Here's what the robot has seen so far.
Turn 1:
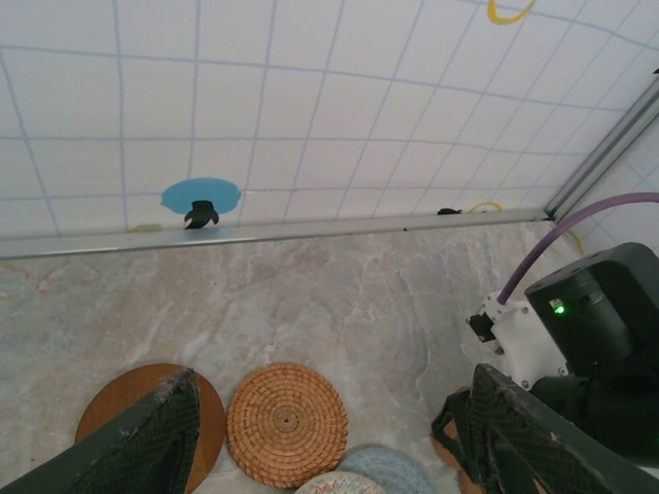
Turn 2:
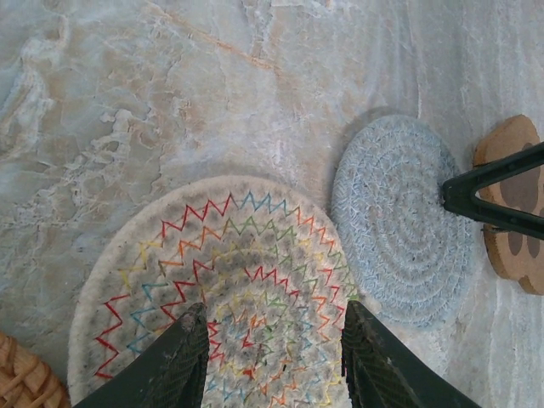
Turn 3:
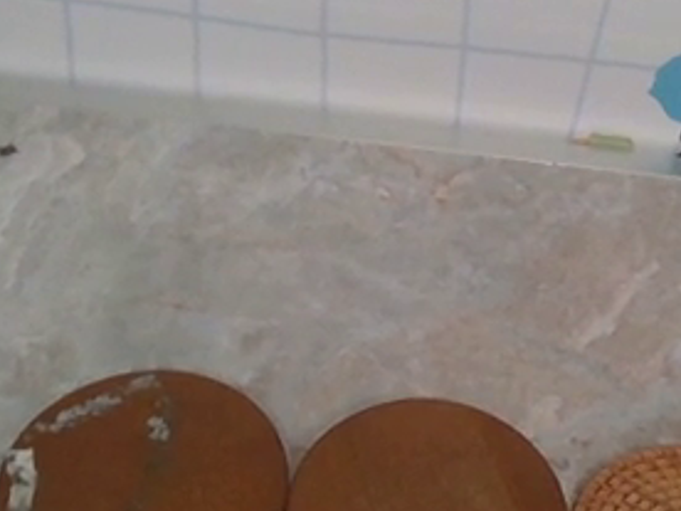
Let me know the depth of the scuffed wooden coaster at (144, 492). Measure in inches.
Approximately 14.6 in.
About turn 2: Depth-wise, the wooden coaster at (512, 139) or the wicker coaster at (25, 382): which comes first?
The wicker coaster is in front.
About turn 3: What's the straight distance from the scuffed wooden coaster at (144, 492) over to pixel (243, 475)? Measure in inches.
~1.5 in
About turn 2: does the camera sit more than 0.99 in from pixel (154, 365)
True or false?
true
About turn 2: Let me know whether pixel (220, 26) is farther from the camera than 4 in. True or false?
true
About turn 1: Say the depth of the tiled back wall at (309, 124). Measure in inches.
That's 17.6 in.
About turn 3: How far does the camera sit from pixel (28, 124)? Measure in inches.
The camera is 21.7 in from pixel (28, 124).
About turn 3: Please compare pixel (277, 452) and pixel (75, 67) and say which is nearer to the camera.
Pixel (277, 452) is nearer.
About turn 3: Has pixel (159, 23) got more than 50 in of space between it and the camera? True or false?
false
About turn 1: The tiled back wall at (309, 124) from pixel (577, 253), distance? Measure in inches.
That's roughly 19.6 in.
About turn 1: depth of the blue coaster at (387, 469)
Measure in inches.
I'd estimate 13.6 in.
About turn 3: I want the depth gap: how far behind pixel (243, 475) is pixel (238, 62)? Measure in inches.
8.2 in behind.
